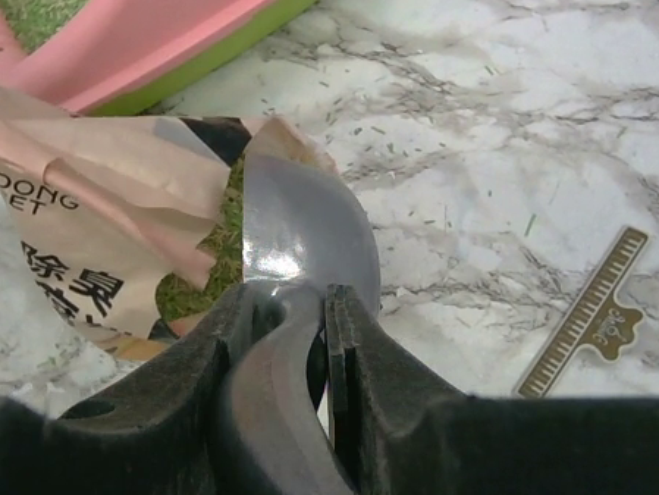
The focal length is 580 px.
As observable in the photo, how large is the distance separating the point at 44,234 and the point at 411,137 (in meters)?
0.295

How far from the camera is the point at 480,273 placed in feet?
1.407

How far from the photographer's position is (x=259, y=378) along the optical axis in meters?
0.095

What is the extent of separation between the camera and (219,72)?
47.8cm

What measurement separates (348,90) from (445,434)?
44.6cm

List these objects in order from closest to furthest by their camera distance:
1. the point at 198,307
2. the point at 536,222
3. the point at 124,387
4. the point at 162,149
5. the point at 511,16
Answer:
the point at 124,387, the point at 162,149, the point at 198,307, the point at 536,222, the point at 511,16

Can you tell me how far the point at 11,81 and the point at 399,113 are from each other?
28.2 centimetres

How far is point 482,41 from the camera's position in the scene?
463 mm

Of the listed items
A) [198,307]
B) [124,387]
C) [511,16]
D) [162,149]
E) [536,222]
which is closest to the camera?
[124,387]

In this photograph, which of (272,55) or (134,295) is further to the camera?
(272,55)

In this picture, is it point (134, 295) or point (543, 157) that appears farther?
point (543, 157)

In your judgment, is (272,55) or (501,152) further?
(272,55)

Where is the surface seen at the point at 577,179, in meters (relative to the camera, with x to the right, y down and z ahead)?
(0.186, -0.051, 0.435)

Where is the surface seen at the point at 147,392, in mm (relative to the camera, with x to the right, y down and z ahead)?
(-26, 20, 81)

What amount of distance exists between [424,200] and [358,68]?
12.3cm

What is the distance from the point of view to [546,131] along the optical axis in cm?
44.4

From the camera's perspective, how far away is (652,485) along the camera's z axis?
0.106 ft

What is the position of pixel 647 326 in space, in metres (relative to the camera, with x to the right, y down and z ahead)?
(0.224, 0.056, 0.411)

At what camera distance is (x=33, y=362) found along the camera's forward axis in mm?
446

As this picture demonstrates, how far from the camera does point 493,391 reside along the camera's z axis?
41.3 cm

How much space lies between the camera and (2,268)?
1.519ft

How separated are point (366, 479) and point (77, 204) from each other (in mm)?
185

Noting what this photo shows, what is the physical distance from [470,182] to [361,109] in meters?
0.104
